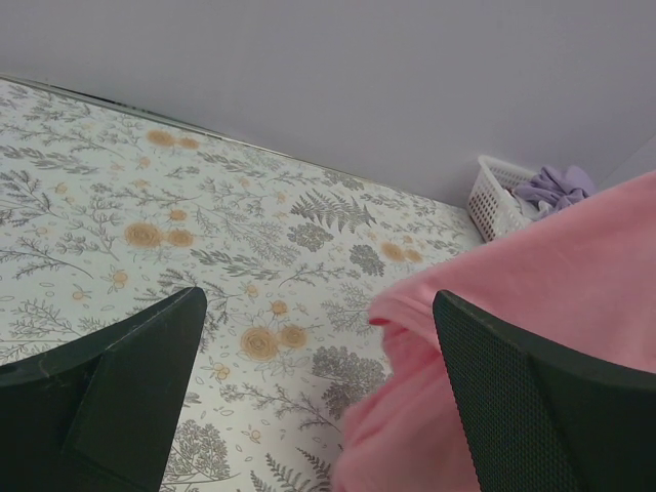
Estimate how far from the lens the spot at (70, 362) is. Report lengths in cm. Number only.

7.8

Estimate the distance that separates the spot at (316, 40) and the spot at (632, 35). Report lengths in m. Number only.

0.531

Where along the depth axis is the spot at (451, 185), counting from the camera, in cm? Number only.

83.3

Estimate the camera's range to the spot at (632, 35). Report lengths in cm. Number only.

66.2

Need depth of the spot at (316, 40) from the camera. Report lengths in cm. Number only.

60.1

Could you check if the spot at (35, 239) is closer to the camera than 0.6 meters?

Yes

